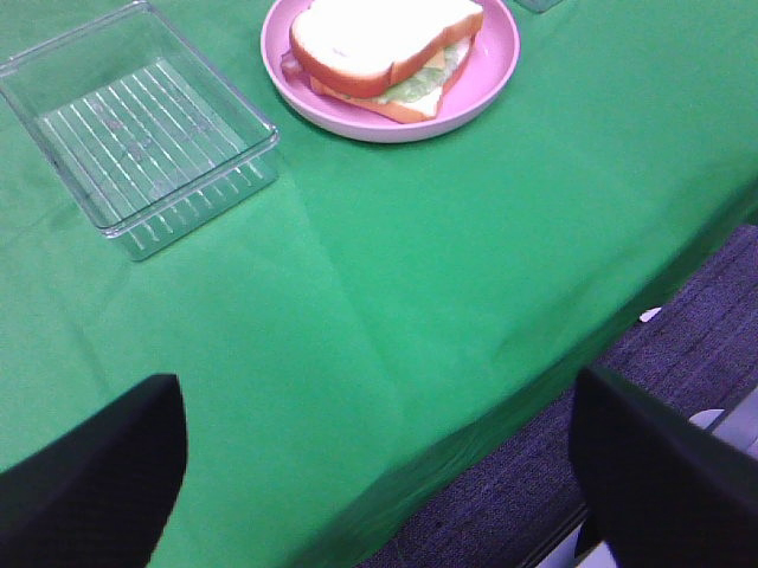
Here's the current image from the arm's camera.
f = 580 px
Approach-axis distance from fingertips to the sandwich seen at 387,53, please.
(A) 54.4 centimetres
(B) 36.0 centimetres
(B)
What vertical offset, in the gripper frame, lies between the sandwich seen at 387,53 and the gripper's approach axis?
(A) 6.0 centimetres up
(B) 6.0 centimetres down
(A)
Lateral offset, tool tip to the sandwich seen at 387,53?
1.4 centimetres right
